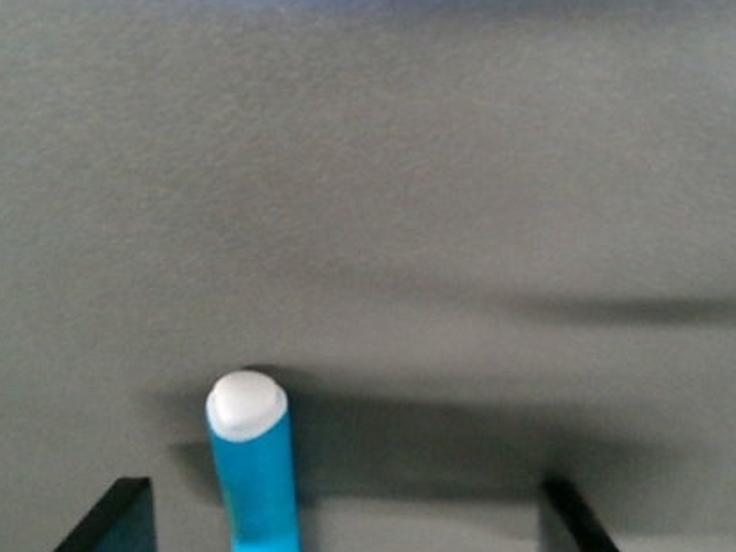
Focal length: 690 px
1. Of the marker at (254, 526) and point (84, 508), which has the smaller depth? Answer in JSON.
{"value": "marker at (254, 526)"}
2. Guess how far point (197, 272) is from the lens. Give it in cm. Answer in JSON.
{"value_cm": 11.7}
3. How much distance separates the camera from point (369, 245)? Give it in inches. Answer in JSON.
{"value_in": 4.3}
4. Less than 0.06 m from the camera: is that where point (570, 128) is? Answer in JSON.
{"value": false}
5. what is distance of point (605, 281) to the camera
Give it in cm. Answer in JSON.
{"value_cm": 10.6}
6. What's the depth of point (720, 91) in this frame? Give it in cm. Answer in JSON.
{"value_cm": 8.7}
